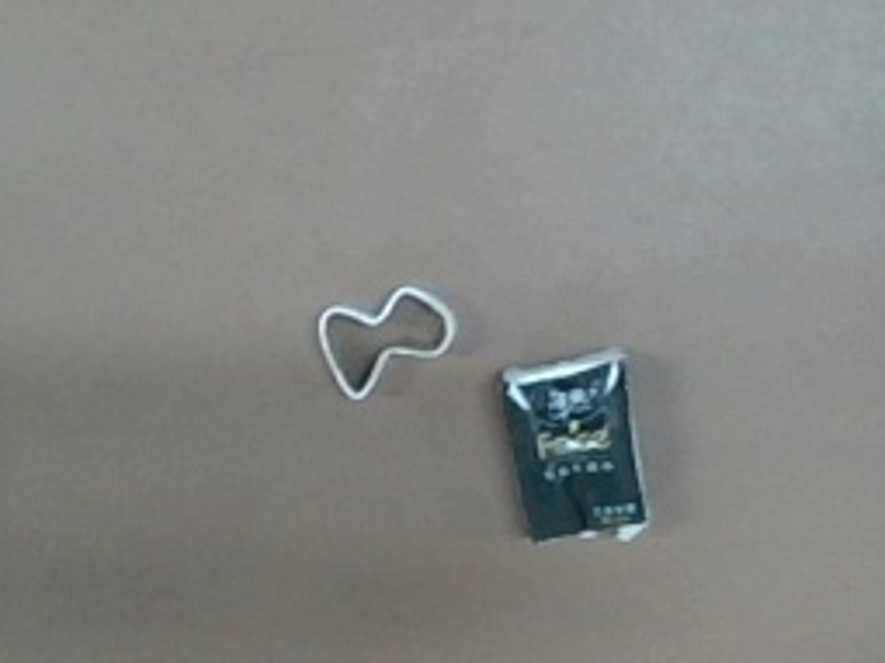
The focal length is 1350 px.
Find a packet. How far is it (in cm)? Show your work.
Position in the image: (588, 452)
Endpoints: (561, 361), (585, 536)
Span in the image = sqrt((585 - 561)**2 + (536 - 361)**2) = 177 px
Physical span ~ 7.5 cm
Distance from the camera = focal length * physical span / span in the image = 1350 * 7.5 / 177 = 57.2 cm
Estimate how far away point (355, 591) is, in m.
0.60
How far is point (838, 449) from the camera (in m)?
0.59
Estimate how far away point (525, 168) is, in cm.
56.7
